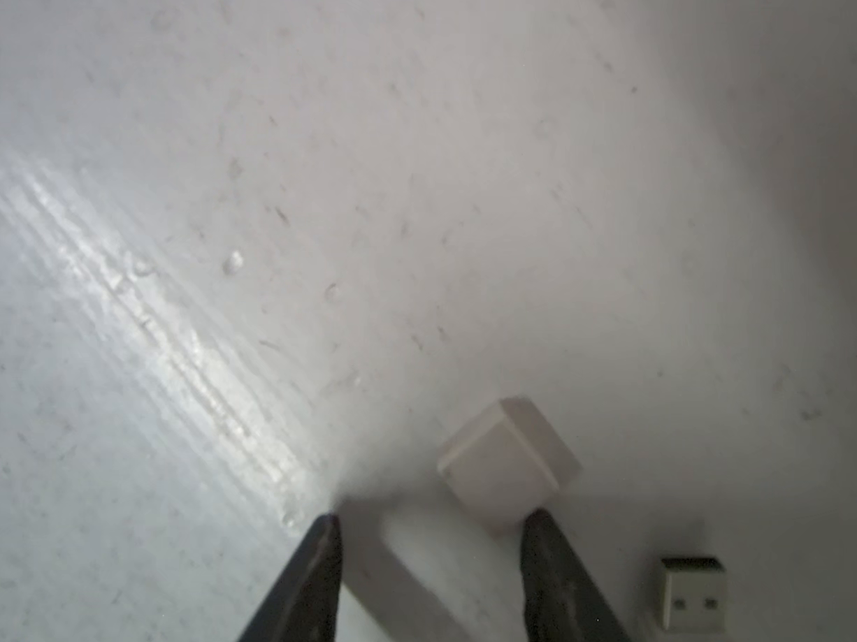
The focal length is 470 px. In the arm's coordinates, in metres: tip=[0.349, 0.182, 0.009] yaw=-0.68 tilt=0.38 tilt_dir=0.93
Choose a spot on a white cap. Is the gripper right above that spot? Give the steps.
White cap: at (506, 465)
Spot straight below the gripper: (434, 533)
Offset right in the image ≈ 0.013 m
Offset up in the image ≈ 0.016 m
Image right, in the arm's axes = (cos(yaw), sin(yaw)) = (cos(-0.68), sin(-0.68)) = (0.778, -0.629)
Image up, in the arm's axes = (-sin(yaw), cos(yaw)) = (0.629, 0.778)
Move = offset right · image right + offset up · image up = 0.013 · (0.778, -0.629) + 0.016 · (0.629, 0.778) = (0.020, 0.004) m
Goal = tip + move = (0.349, 0.182) + (0.020, 0.004) = (0.369, 0.186) m
Length of the move = √(0.020² + 0.004²) = 0.02040 m
Lined up (within 0.02 m)? 0.02040 ≥ 0.02, so no
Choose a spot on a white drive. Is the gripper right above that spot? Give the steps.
White drive: at (693, 590)
Spot straight below the gripper: (434, 533)
Offset right in the image ≈ 0.051 m
Offset up in the image ≈ -0.008 m
Image right, in the arm's axes = (cos(yaw), sin(yaw)) = (cos(-0.68), sin(-0.68)) = (0.778, -0.629)
Image up, in the arm's axes = (-sin(yaw), cos(yaw)) = (0.629, 0.778)
Move = offset right · image right + offset up · image up = 0.051 · (0.778, -0.629) + (-0.008) · (0.629, 0.778) = (0.035, -0.038) m
Goal = tip + move = (0.349, 0.182) + (0.035, -0.038) = (0.384, 0.144) m
Length of the move = √(0.035² + (-0.038)²) = 0.052 m
Lined up (within 0.02 m)? 0.052 ≥ 0.02, so no
